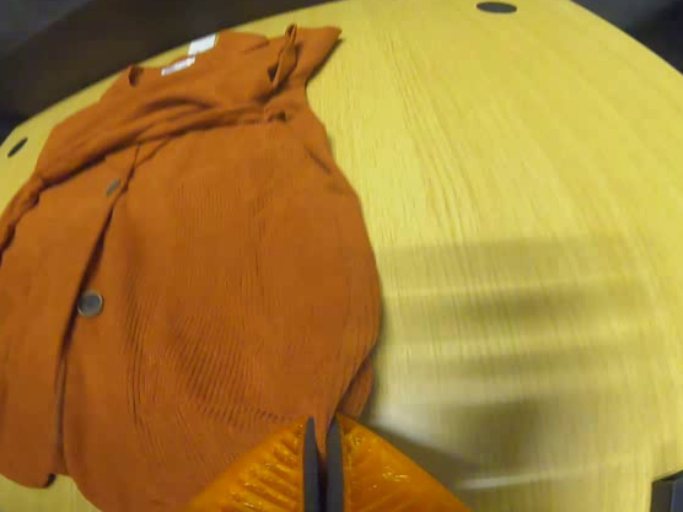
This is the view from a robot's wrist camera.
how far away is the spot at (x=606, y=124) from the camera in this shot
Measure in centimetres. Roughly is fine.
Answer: 24 centimetres
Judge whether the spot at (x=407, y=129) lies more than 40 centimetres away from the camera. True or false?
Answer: false
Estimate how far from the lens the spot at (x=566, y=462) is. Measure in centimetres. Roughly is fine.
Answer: 13 centimetres
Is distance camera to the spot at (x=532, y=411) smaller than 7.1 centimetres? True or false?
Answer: false
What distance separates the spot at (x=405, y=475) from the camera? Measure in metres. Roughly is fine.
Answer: 0.10 metres
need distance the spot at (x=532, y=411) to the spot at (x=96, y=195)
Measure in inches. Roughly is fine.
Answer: 14 inches
